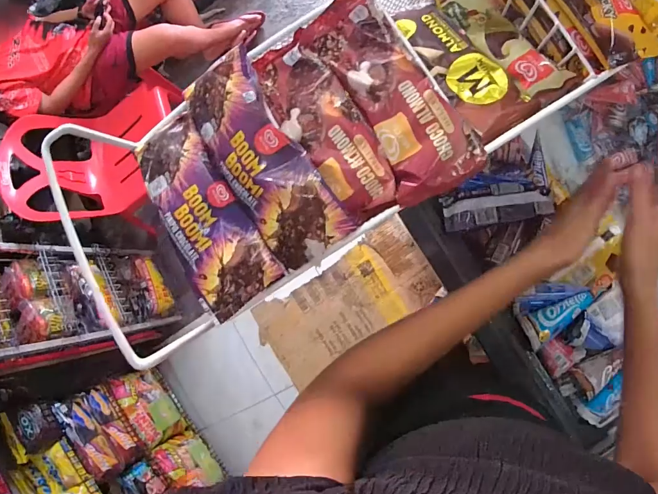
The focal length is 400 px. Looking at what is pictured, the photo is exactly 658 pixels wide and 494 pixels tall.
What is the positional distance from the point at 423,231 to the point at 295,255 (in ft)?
0.83

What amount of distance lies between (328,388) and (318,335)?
109.2 centimetres

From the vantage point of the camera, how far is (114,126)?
1.04 meters

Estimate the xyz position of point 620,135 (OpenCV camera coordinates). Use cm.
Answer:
(63.1, -23.6, 66.5)

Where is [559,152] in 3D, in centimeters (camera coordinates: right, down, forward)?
(53.4, -21.7, 78.9)

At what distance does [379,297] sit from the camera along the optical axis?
1.32 metres

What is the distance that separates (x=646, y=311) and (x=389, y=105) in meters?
0.28

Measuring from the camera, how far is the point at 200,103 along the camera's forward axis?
28.3 centimetres

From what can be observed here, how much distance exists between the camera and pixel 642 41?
21.2cm

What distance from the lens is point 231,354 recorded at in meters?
1.56

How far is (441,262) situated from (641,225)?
0.26 metres

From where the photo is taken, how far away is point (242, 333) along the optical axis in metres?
1.48

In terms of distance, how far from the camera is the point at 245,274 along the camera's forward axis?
0.949 feet

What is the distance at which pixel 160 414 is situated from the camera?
4.165 feet

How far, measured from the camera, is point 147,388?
1.31 m

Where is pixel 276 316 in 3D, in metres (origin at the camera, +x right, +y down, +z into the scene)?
(-0.199, 0.257, 1.444)
